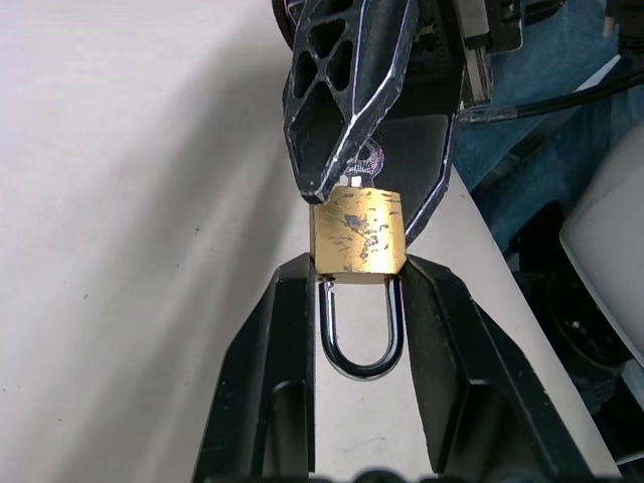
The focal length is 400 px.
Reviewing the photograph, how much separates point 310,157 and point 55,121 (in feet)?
0.546

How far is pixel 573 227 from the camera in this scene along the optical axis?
262 millimetres

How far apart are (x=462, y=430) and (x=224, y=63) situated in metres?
0.266

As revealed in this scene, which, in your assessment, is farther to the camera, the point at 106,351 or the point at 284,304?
the point at 106,351

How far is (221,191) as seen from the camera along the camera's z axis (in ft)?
0.681

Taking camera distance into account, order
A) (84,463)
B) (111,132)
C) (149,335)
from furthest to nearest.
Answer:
(111,132) → (149,335) → (84,463)

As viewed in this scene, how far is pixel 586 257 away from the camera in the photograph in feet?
0.836

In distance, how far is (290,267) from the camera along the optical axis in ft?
0.288

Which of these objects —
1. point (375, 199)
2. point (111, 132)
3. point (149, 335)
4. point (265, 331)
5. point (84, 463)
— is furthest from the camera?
point (111, 132)

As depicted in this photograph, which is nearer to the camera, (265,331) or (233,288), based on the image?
(265,331)

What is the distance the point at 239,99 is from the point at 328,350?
208 mm

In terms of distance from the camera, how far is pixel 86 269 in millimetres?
158

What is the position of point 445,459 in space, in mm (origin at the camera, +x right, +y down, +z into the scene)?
(22, 38, 69)

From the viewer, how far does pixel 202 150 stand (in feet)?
0.713

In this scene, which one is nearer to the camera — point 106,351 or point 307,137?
point 307,137

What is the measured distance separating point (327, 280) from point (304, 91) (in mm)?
43

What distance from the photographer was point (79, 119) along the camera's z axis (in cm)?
19.5

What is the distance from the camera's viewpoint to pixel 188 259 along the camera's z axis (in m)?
0.179

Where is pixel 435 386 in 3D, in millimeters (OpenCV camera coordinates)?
(21, 26, 72)

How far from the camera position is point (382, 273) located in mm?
91

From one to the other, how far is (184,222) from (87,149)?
58 millimetres

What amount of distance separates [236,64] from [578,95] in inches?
8.77

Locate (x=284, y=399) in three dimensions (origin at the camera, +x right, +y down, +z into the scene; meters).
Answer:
(-0.006, 0.024, 0.061)
